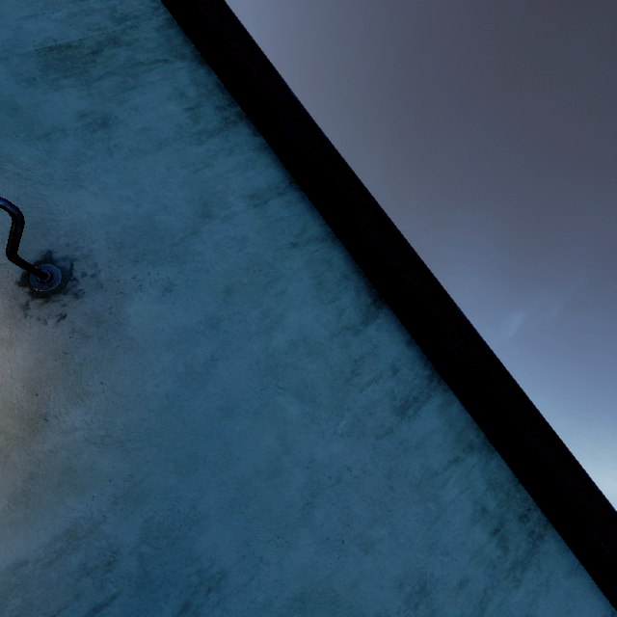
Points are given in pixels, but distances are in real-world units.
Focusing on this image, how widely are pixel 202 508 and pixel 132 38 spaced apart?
2.32m

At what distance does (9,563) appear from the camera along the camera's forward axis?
39.9 inches

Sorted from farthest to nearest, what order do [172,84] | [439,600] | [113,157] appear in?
[172,84] > [113,157] > [439,600]

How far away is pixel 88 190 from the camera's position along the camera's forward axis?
4.56 ft

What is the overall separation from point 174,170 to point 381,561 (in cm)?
196

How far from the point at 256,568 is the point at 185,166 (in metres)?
1.76

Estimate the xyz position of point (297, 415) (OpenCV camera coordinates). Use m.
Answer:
(-0.05, 0.46, 1.32)

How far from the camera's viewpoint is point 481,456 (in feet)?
4.73

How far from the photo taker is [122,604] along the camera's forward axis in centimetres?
104

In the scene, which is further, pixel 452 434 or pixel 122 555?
pixel 452 434

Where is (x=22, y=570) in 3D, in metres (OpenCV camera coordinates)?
(-0.94, 0.86, 1.01)

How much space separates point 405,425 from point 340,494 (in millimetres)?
408

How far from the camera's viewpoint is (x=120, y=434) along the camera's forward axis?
117 centimetres

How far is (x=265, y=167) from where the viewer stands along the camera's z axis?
63.5 inches

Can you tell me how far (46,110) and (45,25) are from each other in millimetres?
530

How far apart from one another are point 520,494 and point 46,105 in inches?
113

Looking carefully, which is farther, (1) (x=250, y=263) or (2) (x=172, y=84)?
(2) (x=172, y=84)

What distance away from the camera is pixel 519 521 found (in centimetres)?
140

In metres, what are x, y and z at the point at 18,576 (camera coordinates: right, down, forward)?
(-0.95, 0.87, 1.01)

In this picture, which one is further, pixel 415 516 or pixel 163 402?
pixel 415 516

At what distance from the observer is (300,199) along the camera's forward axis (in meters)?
1.61

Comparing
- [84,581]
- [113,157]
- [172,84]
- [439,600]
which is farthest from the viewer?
[172,84]

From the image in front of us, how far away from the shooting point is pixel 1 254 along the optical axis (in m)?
1.25
